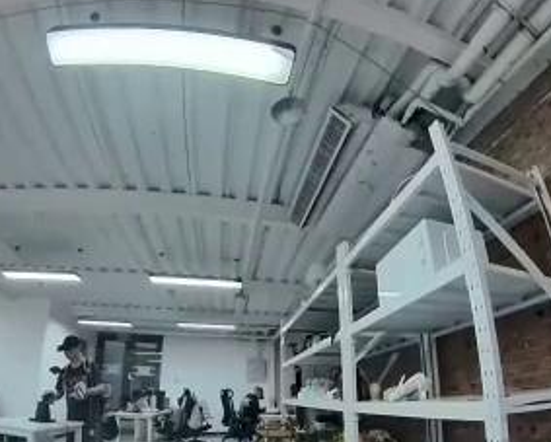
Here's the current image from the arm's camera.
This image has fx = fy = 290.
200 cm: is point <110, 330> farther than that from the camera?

yes

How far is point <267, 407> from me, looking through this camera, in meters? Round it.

4.68 m

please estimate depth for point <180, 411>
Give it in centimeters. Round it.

409 cm

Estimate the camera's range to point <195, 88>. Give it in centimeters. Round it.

200 cm

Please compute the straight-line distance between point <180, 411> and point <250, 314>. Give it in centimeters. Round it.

219 cm

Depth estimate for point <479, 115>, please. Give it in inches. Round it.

61 in

